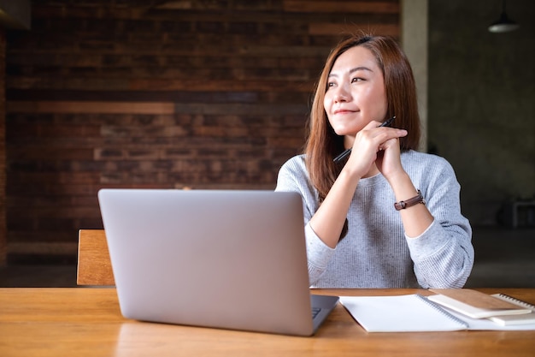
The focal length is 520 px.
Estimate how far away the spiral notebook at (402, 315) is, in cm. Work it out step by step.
Endpoints: (339, 297), (466, 328)
Actual size ~ 25.3 cm
Apparent size = sqrt((466 - 339)**2 + (328 - 297)**2) = 131 px
Distance = focal length * actual size / apparent size = 520 * 25.3 / 131 = 100.4 cm
